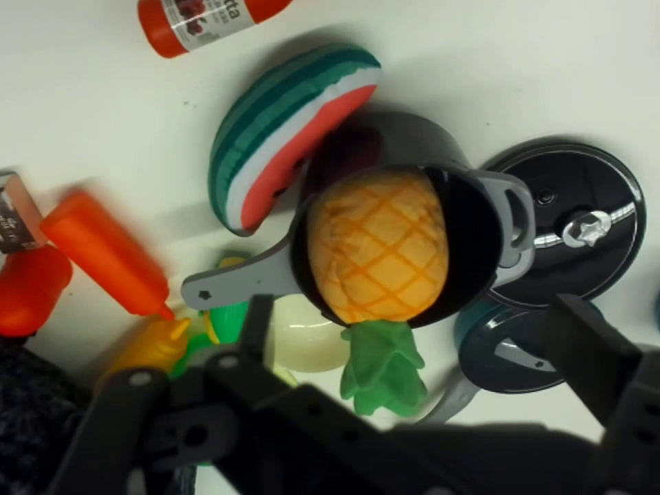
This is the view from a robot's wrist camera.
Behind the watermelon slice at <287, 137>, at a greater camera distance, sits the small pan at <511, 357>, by 14 centimetres.
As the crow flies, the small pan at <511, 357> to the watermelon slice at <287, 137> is 26 centimetres.
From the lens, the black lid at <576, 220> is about 33 centimetres away.
